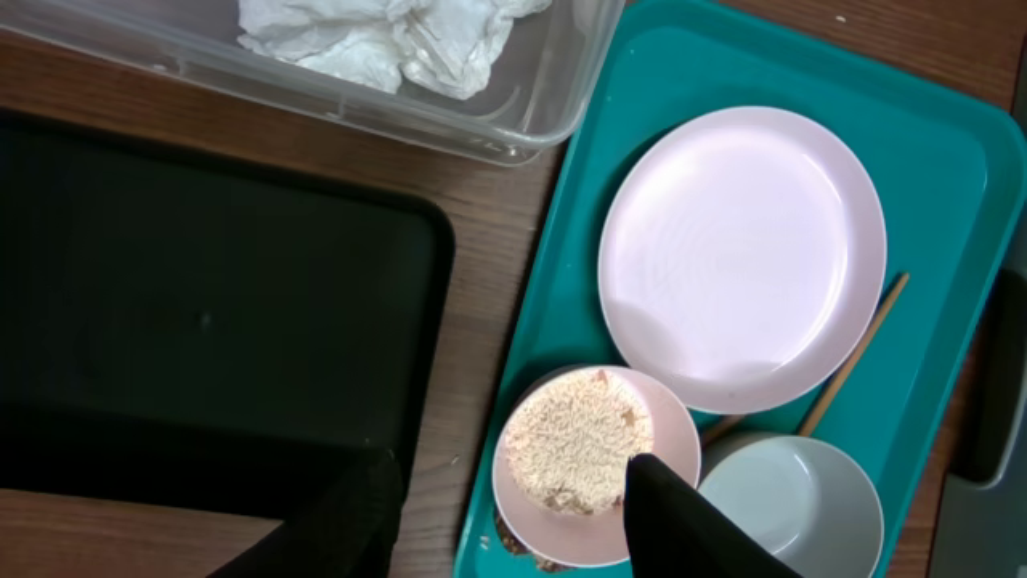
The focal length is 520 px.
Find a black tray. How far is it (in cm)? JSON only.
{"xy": [222, 286], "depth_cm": 29.4}
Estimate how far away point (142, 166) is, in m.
0.280
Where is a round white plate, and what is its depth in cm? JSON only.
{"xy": [743, 248], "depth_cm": 33.1}
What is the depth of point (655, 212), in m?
0.318
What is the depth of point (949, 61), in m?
0.337
